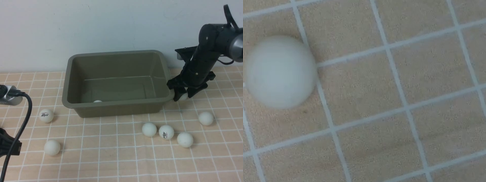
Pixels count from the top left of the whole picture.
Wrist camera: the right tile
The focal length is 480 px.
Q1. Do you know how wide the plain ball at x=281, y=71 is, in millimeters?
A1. roughly 39 mm

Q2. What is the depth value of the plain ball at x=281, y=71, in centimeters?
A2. roughly 24.7 cm

